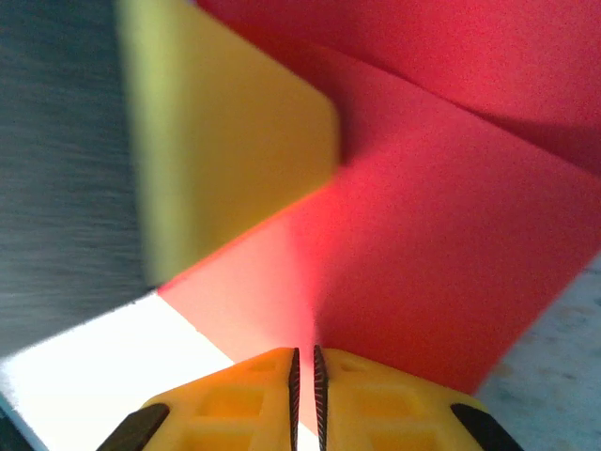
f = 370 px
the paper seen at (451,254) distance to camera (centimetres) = 6.9
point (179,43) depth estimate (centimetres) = 4.1
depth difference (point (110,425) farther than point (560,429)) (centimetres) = 12.5
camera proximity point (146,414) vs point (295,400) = point (146,414)
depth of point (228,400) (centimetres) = 7.0
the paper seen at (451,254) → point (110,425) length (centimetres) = 20.4
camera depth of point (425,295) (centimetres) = 7.4
